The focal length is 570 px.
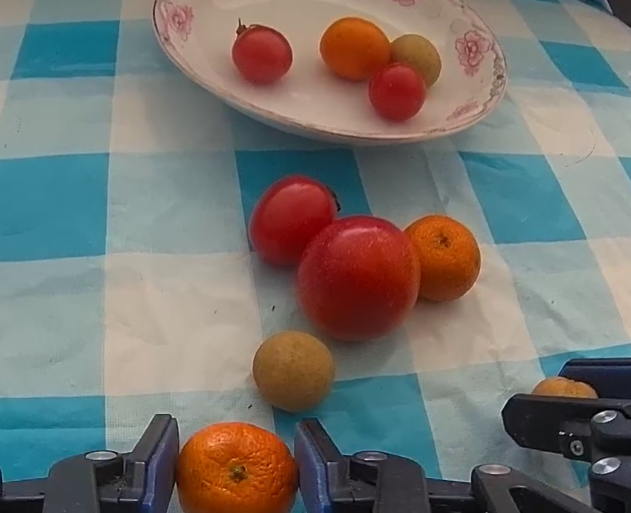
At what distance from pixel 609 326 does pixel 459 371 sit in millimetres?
84

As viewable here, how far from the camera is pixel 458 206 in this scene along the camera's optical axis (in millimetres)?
255

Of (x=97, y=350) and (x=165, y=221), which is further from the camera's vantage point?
(x=165, y=221)

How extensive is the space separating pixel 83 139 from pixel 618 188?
0.28 meters

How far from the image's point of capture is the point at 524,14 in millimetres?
376

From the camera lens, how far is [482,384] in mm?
204

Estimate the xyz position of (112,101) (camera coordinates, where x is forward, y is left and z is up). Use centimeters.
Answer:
(25.3, 9.6, 7.6)

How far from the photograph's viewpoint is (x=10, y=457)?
0.501 feet

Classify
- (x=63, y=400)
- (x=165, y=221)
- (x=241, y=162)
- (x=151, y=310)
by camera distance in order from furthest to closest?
(x=241, y=162) > (x=165, y=221) > (x=151, y=310) > (x=63, y=400)

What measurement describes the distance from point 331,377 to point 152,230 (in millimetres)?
92

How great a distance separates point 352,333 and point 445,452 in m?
0.05

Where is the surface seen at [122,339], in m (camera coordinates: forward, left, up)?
(0.186, 0.066, -0.028)

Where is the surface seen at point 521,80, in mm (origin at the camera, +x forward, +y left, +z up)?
(325, -130, 110)

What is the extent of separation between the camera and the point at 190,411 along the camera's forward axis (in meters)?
0.18

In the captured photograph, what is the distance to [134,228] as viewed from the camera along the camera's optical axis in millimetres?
214

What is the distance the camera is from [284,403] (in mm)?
176

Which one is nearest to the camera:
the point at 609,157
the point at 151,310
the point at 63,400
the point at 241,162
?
the point at 63,400

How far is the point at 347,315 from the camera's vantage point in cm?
18.5

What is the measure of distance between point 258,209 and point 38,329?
0.299 ft

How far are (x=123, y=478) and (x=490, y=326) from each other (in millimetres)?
161

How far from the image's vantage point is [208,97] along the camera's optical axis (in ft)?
0.87

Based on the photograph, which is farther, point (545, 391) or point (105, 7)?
point (105, 7)

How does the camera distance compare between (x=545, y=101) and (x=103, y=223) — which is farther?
(x=545, y=101)
